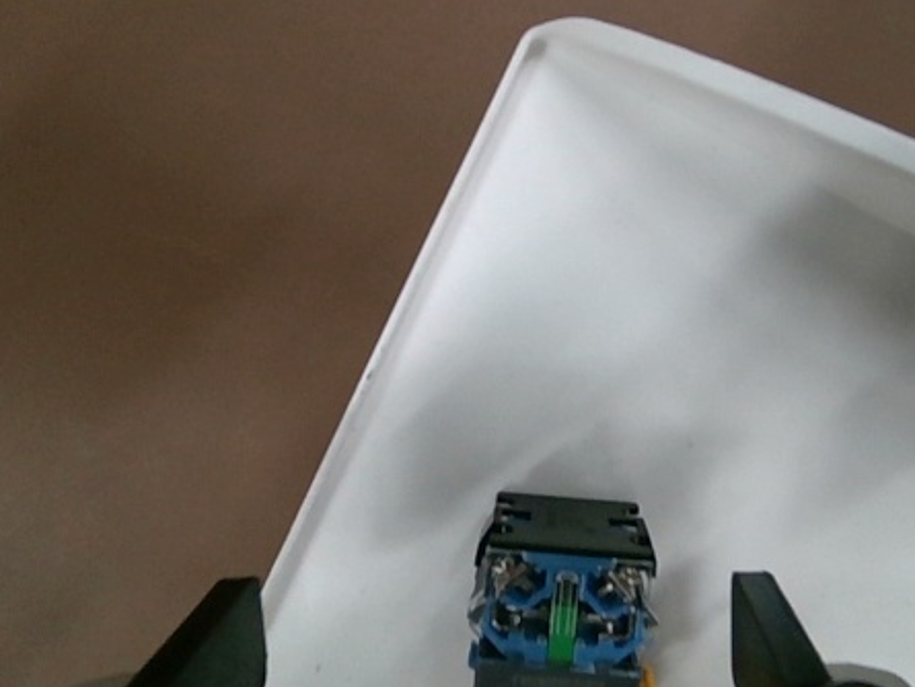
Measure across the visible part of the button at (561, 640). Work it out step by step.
Physical size ≈ 3.3 cm
Edges: (478, 640), (642, 640)
Size in pixels = 642 − 478 = 164 px
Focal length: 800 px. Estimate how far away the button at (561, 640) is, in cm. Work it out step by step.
Depth = focal length × physical size / size in pixels = 800 × 3.3 / 164 = 16.1 cm
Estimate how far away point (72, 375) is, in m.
0.389
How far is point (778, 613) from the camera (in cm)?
12.9
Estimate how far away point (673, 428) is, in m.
0.180
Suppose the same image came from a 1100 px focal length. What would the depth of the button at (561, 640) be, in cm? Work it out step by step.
Depth = focal length × physical size / size in pixels = 1100 × 3.3 / 164 = 22.1 cm
